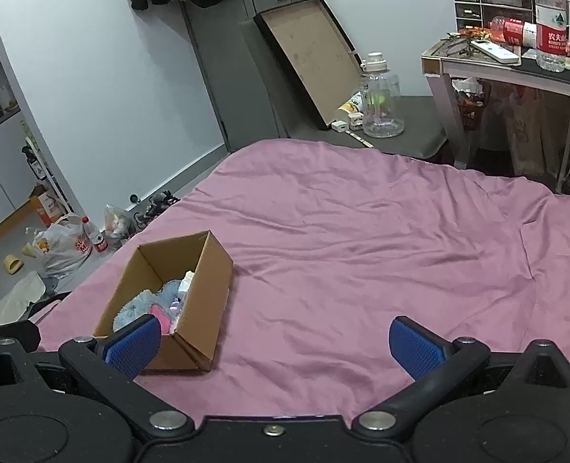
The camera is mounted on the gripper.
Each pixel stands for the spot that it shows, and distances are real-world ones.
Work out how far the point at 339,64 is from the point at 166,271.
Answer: 92.2 cm.
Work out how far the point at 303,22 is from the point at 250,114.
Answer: 78.1 cm.
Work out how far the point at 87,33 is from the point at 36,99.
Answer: 38.0 cm.
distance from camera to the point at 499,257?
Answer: 48.8 cm.
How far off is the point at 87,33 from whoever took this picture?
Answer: 125.5 cm.
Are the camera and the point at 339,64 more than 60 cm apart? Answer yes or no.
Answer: Yes.
